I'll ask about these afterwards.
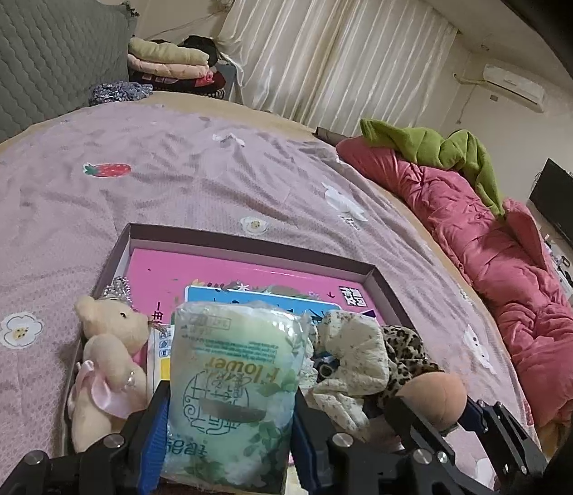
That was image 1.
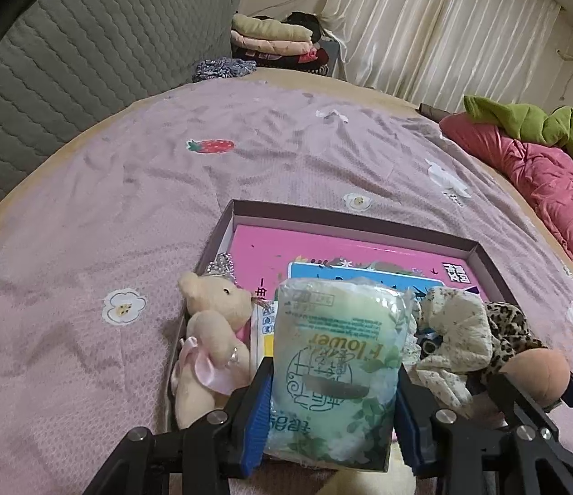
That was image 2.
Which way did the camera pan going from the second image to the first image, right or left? Right
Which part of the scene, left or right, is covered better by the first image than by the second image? Right
